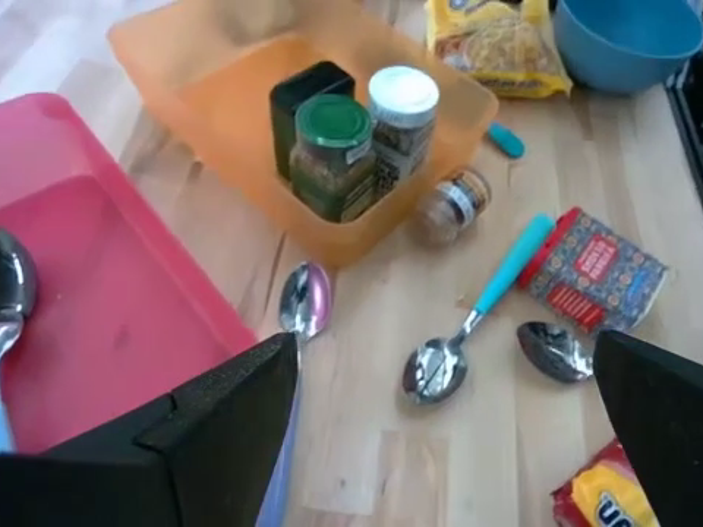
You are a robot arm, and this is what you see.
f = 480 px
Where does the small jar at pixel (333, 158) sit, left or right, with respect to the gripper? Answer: Easy: left.
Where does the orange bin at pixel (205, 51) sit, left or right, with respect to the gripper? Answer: Easy: left.
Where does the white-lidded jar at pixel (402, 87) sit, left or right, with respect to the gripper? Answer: Easy: left.
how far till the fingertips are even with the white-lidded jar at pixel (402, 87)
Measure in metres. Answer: That'd be 0.224 m.
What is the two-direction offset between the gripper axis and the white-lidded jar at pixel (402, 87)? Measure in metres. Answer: It's 0.012 m to the left and 0.061 m up in the gripper's frame.
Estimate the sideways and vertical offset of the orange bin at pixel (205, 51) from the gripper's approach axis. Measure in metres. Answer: The alignment correction needed for the orange bin at pixel (205, 51) in the tool frame is 0.189 m to the left and 0.093 m up.
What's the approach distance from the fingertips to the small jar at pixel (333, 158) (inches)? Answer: 7.2 in more.
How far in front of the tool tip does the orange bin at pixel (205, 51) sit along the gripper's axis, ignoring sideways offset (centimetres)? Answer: About 36.5 cm along the axis.
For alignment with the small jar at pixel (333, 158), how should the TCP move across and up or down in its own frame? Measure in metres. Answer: To line the gripper up with the small jar at pixel (333, 158) in its own frame, it should move 0.051 m to the left and 0.021 m up.
